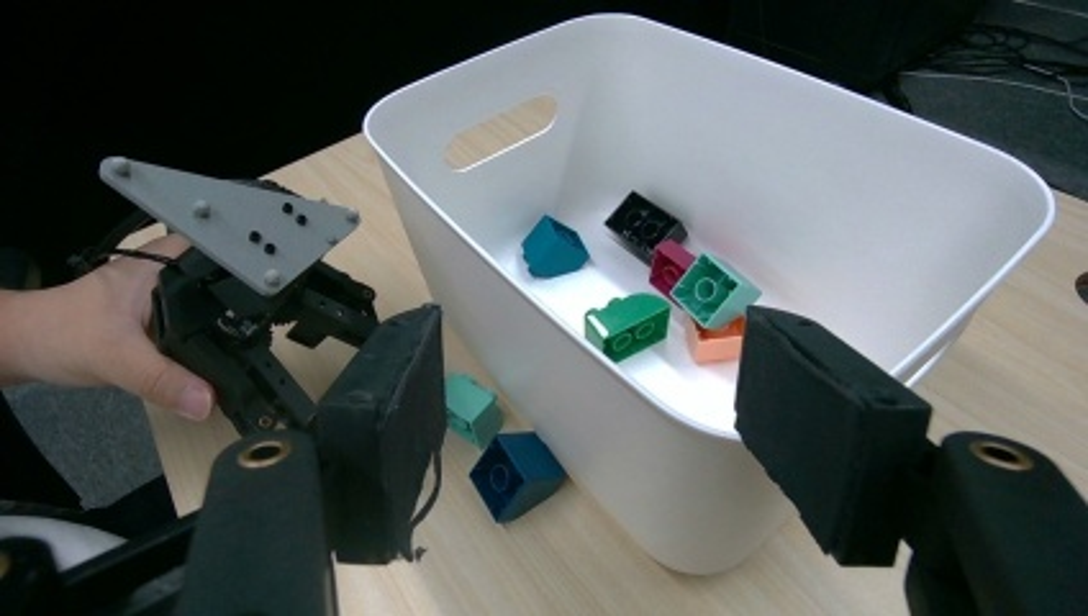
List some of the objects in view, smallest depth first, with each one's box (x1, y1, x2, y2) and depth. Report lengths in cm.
white plastic bin: [364, 15, 1055, 575]; 26.8 cm
dark blue block: [470, 431, 567, 524]; 27.8 cm
teal green block: [444, 375, 503, 449]; 29.6 cm
teal green block: [585, 293, 670, 362]; 31.6 cm
orange block: [685, 316, 744, 364]; 31.8 cm
teal green block: [670, 254, 762, 329]; 32.2 cm
teal blue block: [521, 216, 590, 277]; 37.3 cm

